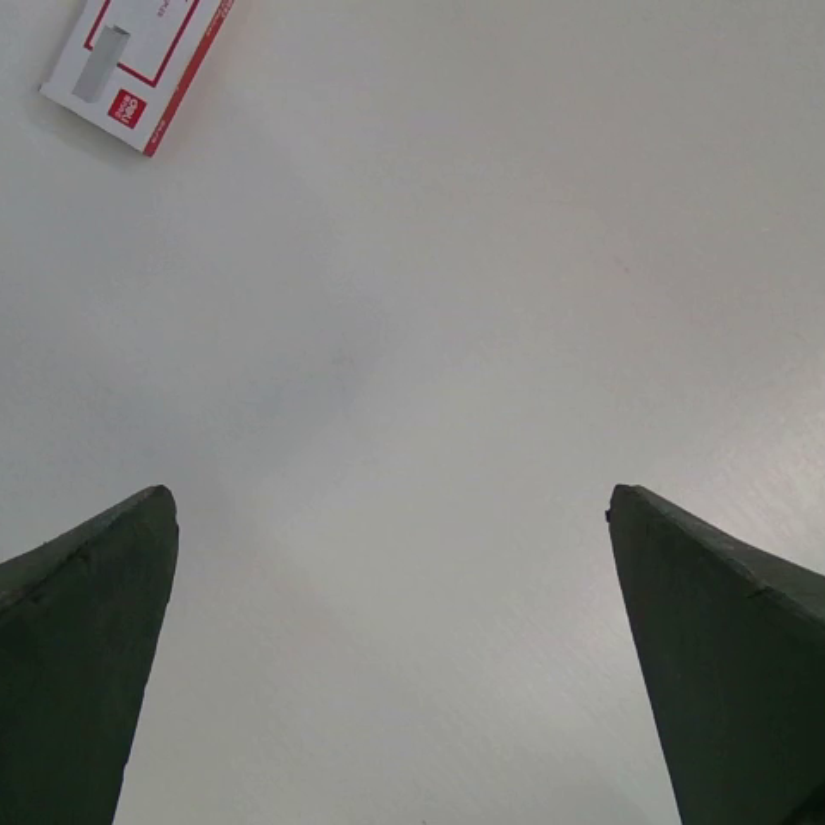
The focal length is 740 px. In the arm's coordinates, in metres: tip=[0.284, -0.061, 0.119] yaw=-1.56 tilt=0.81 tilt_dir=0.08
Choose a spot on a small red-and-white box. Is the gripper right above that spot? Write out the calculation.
Small red-and-white box: at (136, 47)
Going straight down, the gripper lands at: (419, 444)
Error right in the image ≈ -0.091 m
Error up in the image ≈ 0.133 m
Image right, in the arm's axes = (cos(yaw), sin(yaw)) = (cos(-1.56), sin(-1.56)) = (0.011, -1.000)
Image up, in the arm's axes = (-sin(yaw), cos(yaw)) = (1.000, 0.011)
Move = error right × image right + error up × image up = -0.091 × (0.011, -1.000) + 0.133 × (1.000, 0.011) = (0.132, 0.092) m
Goal = tip + move = (0.284, -0.061) + (0.132, 0.092) = (0.416, 0.031) m
Distance to move = √(0.132² + 0.092²) = 0.161 m
Lined up (within 0.02 m)? 0.161 ≥ 0.02, so no
